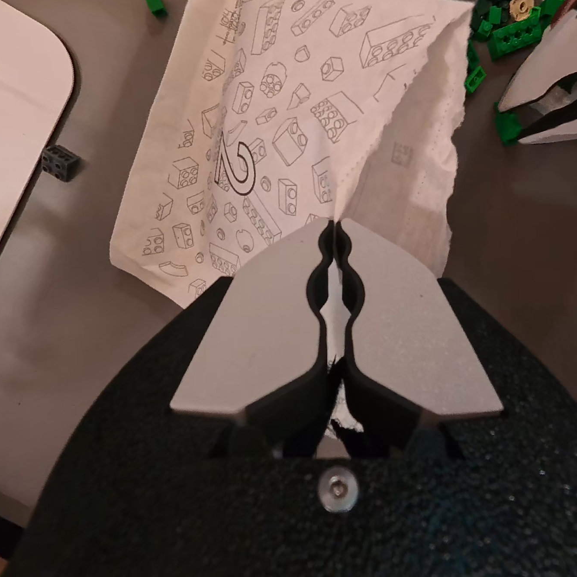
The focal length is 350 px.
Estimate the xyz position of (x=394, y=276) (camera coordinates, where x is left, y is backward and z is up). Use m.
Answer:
(-0.030, -0.094, 0.004)

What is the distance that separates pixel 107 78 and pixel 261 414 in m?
0.245

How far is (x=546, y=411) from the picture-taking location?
6.1 centimetres

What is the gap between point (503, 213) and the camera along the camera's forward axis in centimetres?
23.4

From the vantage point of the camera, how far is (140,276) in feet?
0.800

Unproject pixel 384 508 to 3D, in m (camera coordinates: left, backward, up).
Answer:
(-0.014, -0.050, -0.030)

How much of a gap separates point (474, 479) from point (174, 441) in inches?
1.89

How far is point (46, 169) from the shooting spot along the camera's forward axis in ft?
0.775

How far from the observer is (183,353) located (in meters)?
0.080

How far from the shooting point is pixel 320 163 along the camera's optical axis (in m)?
0.134

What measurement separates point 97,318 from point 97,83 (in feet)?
0.509

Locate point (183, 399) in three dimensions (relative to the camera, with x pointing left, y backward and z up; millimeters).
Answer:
(18, -72, -20)

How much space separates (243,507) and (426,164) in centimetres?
12.8

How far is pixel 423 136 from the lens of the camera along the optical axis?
127 mm

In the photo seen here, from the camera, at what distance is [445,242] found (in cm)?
14.0

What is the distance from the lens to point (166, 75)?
0.207 m
